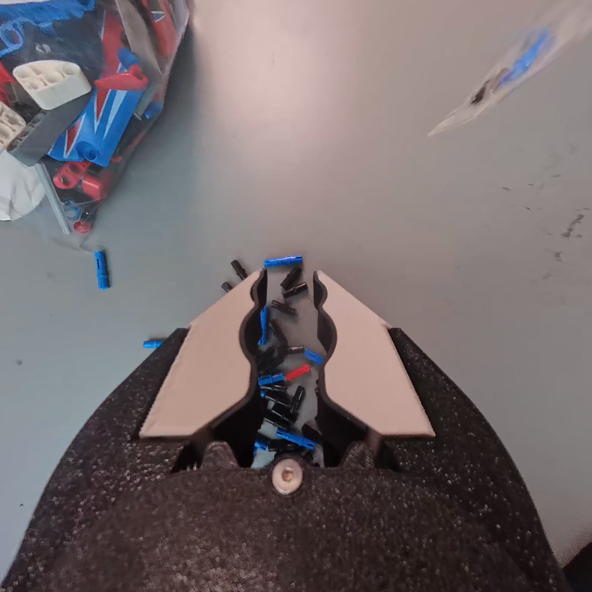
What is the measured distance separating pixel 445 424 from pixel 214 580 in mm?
56

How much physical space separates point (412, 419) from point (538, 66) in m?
0.224

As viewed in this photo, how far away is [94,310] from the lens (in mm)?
175

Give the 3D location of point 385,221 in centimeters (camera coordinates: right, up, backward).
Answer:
(5.5, 4.6, -16.6)

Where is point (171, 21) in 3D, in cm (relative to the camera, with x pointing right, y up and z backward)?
(-6.7, 14.8, -14.9)

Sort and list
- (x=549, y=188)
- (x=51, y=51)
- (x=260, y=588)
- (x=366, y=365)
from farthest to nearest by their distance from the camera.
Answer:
(x=549, y=188), (x=51, y=51), (x=366, y=365), (x=260, y=588)

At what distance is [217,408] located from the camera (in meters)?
0.068

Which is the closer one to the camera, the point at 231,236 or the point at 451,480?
the point at 451,480

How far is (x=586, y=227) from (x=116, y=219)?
285mm

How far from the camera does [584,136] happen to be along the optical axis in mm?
160

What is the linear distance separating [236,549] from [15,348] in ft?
0.728

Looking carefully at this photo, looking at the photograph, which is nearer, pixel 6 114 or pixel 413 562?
pixel 413 562

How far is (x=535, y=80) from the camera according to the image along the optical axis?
164 mm

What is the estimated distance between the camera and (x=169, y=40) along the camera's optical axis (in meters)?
0.144

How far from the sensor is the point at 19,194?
0.131 meters

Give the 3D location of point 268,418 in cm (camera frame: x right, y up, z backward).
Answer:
(-1.7, -7.4, -16.1)

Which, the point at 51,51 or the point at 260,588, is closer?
the point at 260,588

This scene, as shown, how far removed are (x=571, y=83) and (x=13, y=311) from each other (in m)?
0.374

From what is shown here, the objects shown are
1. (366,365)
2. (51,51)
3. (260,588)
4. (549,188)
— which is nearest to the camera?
(260,588)

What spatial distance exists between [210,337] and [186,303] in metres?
0.091

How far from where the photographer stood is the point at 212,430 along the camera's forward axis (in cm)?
6.3

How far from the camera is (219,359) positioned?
0.082 metres

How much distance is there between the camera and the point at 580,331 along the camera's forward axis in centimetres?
15.5
